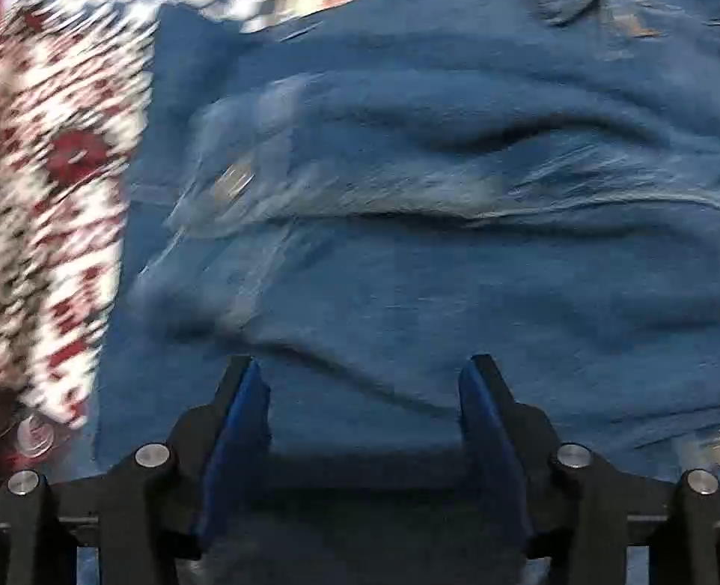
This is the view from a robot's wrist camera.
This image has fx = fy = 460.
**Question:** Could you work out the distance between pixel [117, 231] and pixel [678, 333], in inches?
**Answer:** Roughly 9.5in in a straight line.

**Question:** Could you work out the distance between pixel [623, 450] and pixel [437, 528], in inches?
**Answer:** Roughly 2.4in in a straight line.

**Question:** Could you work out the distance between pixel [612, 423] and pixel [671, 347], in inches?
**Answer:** Roughly 1.4in in a straight line.

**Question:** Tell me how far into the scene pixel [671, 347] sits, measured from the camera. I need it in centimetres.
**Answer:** It's 12.7cm away.

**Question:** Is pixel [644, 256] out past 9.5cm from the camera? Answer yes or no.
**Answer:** yes

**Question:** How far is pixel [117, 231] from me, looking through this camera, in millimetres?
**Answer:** Maybe 202mm.

